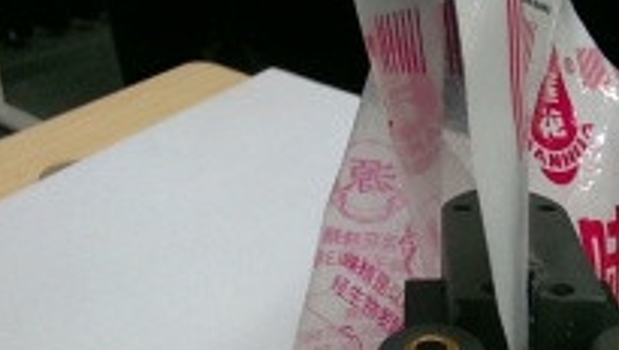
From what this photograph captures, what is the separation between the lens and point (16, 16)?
2.45 m

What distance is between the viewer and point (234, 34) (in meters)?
1.70

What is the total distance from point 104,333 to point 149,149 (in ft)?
0.69

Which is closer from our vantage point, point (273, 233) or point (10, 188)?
point (273, 233)

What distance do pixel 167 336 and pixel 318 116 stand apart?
30.0 centimetres

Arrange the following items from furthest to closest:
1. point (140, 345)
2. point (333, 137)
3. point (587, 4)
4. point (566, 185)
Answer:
point (587, 4) → point (333, 137) → point (140, 345) → point (566, 185)

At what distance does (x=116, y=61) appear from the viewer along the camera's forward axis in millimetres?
2397

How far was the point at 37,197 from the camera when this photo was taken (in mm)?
518

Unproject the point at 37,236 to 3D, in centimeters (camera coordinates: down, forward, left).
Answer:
(4.2, 47.8, 17.7)

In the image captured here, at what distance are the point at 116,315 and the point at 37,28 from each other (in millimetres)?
2352

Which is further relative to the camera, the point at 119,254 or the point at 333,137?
the point at 333,137

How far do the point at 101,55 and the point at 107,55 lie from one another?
0.02m

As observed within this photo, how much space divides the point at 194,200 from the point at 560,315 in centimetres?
46.0

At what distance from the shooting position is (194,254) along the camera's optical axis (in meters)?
0.47

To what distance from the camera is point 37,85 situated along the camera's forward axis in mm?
2223

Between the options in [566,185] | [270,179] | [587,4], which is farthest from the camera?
[587,4]

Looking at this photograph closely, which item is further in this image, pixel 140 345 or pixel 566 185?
pixel 140 345

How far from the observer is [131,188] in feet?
1.75

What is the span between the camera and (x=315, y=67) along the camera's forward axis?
1730mm

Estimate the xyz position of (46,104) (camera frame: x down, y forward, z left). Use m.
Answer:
(-0.206, 2.131, 0.754)

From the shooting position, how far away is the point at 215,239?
0.48 metres

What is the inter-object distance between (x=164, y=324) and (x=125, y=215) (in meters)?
0.12

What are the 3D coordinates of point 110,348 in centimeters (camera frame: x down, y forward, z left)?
(9.9, 39.6, 11.0)
